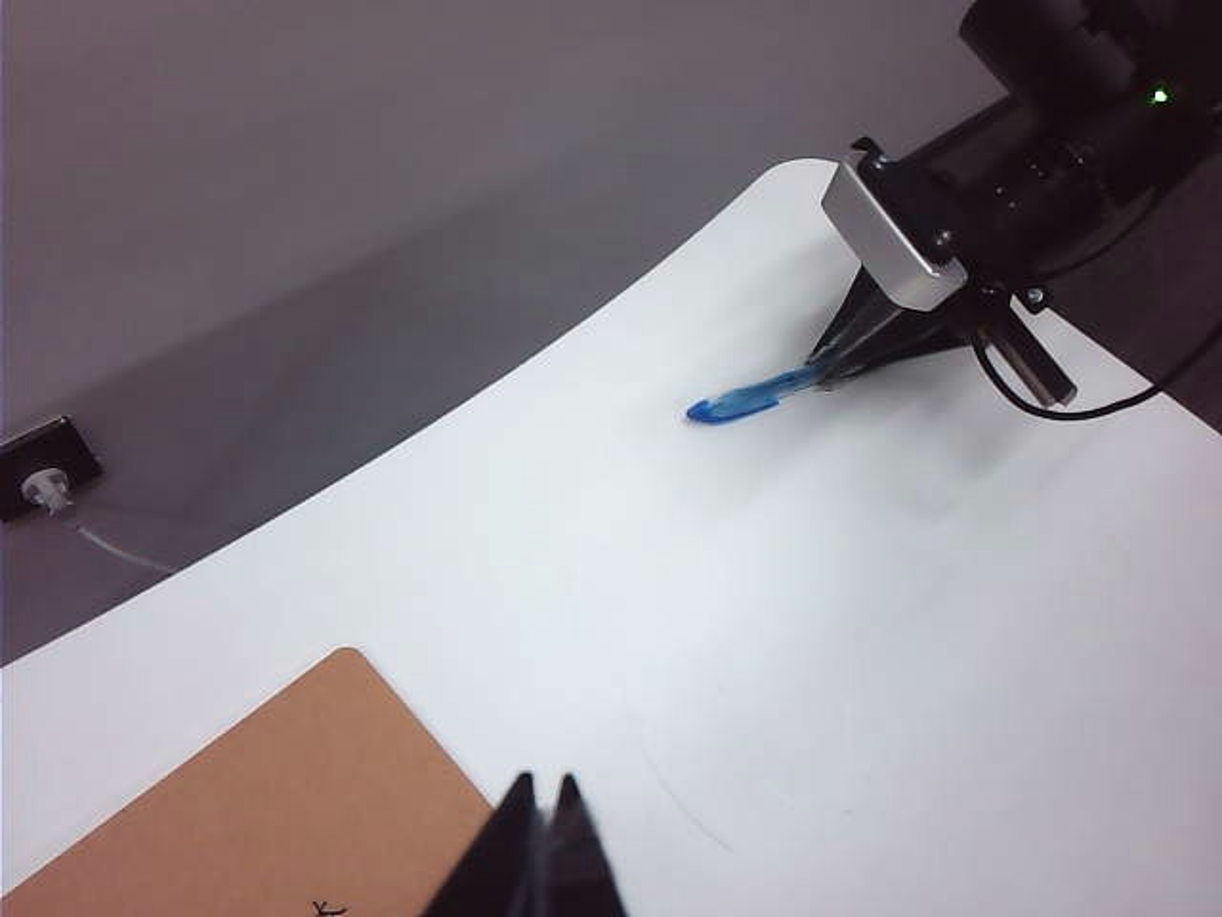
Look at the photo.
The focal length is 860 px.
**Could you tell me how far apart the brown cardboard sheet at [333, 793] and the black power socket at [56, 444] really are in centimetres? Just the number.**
54.0

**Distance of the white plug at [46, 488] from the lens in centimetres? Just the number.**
72.8

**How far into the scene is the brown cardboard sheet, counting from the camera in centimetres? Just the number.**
33.3

